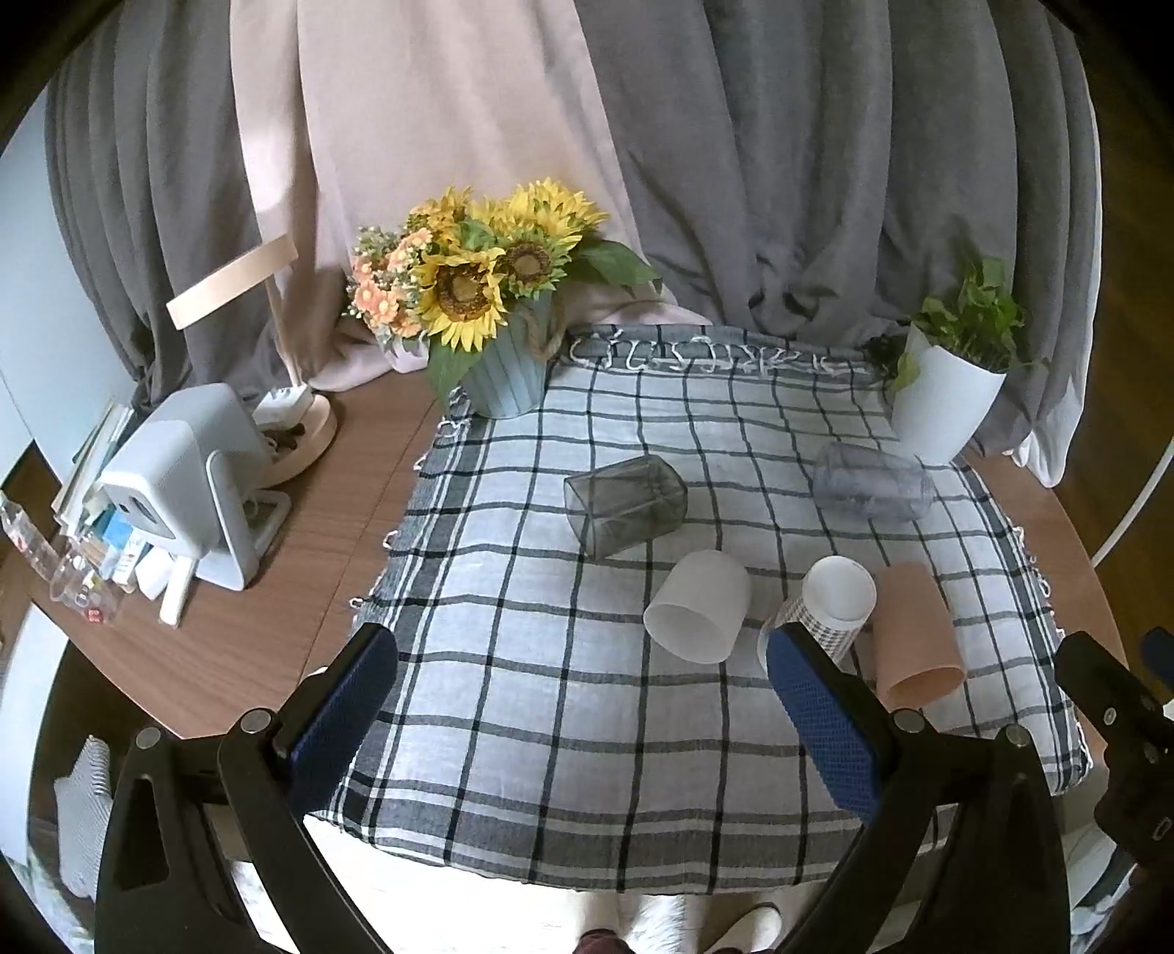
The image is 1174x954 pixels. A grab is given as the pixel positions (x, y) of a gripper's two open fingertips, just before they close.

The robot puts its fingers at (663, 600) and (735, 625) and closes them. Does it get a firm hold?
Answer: No

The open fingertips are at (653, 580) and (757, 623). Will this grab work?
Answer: Yes

